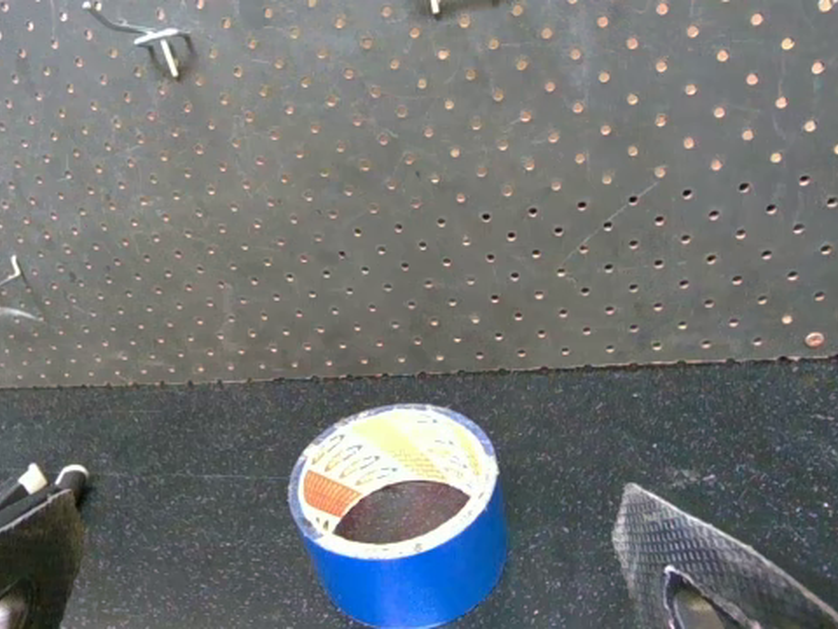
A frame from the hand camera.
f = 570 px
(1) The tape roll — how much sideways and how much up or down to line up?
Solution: 0.020 m right, 0.102 m down.
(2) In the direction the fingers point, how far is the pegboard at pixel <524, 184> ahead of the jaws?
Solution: 0.241 m.
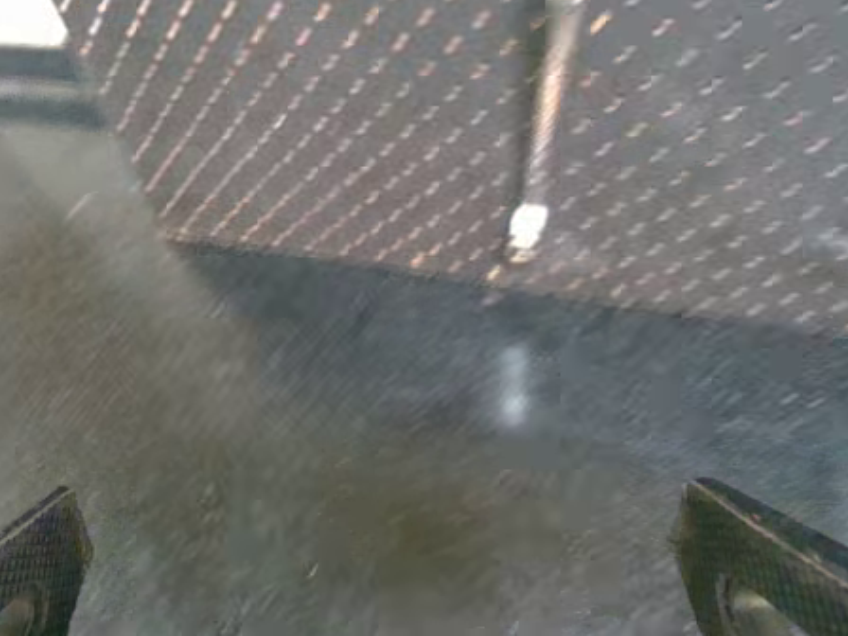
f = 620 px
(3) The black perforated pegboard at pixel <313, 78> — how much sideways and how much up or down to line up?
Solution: 0.046 m left, 0.032 m up.
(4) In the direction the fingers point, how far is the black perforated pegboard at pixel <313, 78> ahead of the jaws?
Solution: 0.274 m.
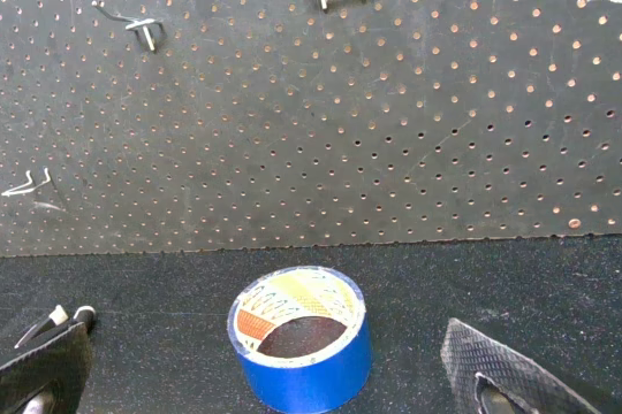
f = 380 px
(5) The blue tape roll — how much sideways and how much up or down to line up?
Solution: 0.021 m right, 0.118 m down.
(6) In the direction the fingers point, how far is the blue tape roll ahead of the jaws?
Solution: 0.071 m.
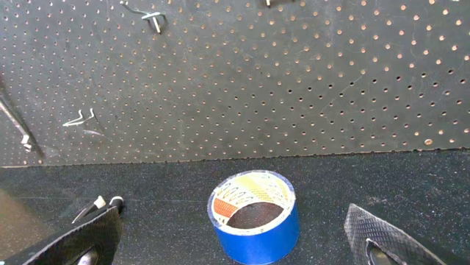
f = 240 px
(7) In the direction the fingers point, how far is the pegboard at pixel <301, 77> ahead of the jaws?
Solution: 0.243 m.
